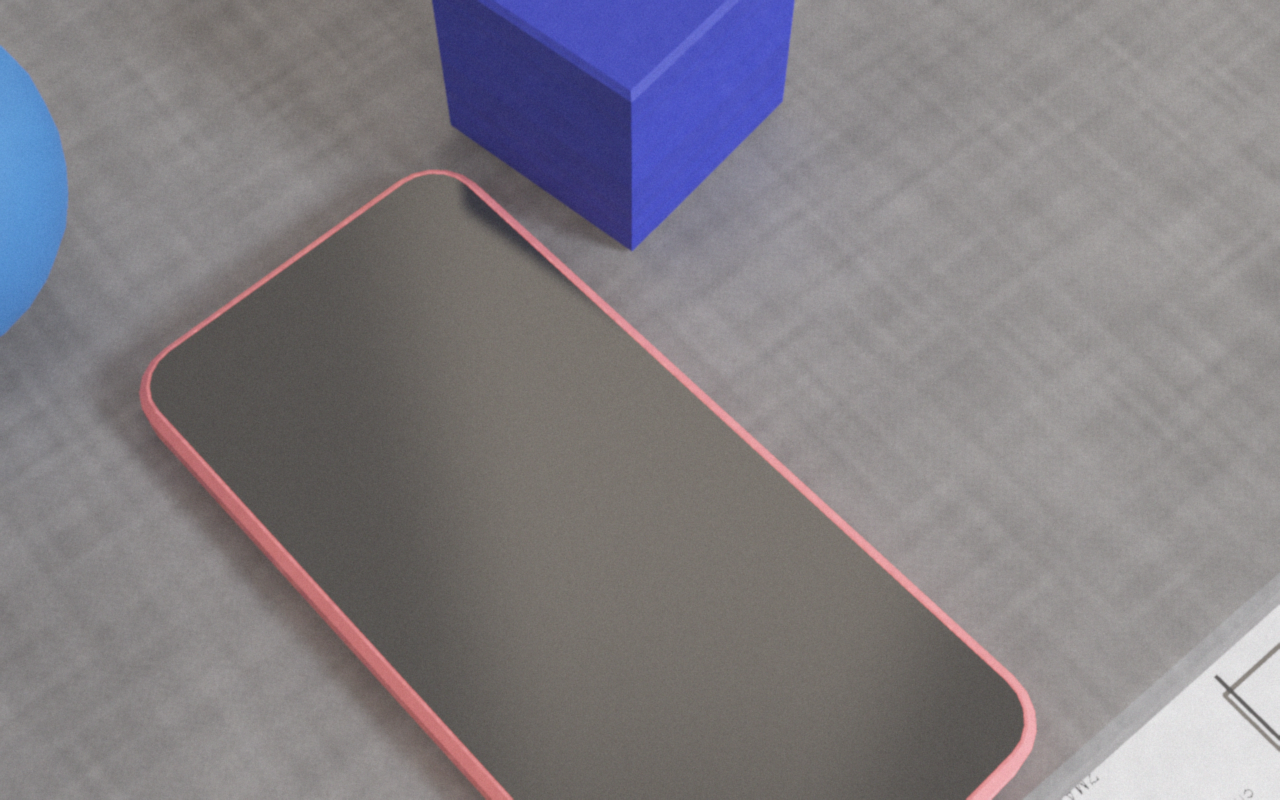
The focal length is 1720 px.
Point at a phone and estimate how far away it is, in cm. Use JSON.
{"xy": [564, 532], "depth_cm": 27.1}
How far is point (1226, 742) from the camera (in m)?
1.190
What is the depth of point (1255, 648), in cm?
122.3
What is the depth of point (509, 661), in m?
0.260
